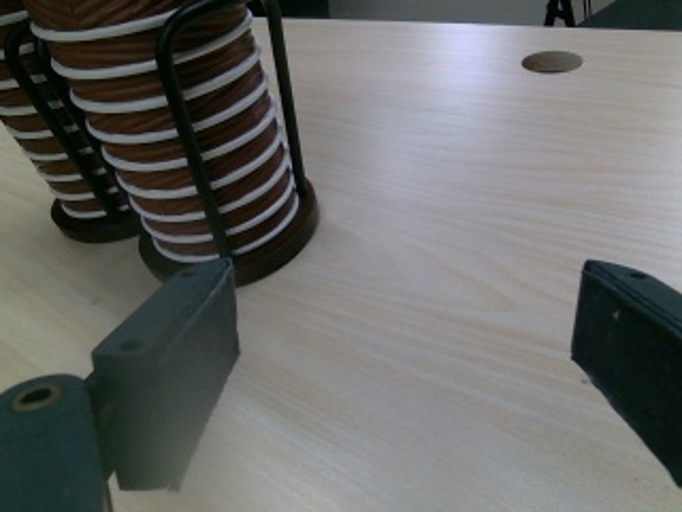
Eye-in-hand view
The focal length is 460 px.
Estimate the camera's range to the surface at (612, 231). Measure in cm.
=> 23.2
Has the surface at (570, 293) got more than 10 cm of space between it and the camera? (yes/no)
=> Yes.
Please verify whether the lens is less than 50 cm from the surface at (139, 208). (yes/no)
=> Yes.
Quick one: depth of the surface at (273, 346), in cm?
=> 21.9
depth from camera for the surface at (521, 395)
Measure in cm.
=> 17.8
